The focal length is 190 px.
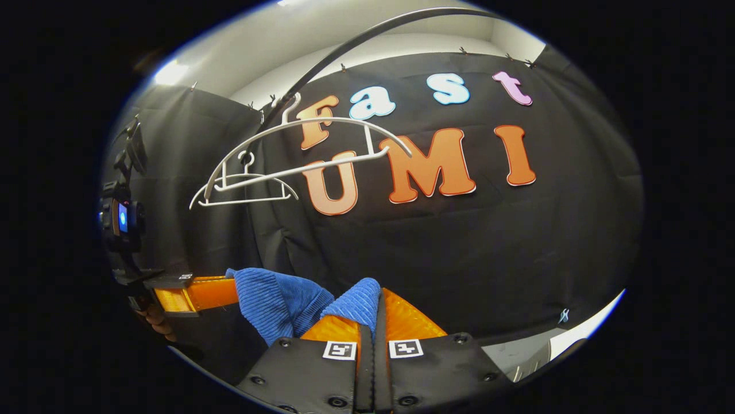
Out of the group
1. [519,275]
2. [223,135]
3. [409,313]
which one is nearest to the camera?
[409,313]

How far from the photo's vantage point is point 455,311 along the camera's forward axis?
696 millimetres

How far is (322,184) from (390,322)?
833mm

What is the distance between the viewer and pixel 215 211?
2.429 feet

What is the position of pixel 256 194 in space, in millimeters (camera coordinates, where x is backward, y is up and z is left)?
(-823, 97, 585)

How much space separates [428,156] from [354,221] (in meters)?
0.46

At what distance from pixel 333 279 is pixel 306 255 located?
20.8 cm

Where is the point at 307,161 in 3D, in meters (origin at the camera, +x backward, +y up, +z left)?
(-0.865, 0.283, 0.313)

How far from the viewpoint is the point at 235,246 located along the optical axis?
2.612 ft

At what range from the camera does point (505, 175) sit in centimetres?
60.1

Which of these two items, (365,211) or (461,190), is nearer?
(461,190)

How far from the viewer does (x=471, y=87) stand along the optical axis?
2.001 ft

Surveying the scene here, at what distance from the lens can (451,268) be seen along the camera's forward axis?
696 millimetres

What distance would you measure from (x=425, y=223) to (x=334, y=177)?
475 mm

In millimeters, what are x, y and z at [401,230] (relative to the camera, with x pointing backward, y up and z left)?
(-757, -94, -133)

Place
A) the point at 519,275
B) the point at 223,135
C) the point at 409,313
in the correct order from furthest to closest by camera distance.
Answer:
the point at 223,135, the point at 519,275, the point at 409,313

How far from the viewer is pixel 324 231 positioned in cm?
89.2

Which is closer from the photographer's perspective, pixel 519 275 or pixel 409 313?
pixel 409 313

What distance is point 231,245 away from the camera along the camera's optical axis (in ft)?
2.58

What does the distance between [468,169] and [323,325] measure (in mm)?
762

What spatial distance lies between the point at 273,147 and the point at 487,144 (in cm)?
112.7

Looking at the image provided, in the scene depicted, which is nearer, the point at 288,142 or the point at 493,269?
the point at 493,269

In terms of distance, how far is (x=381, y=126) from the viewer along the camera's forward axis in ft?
2.50
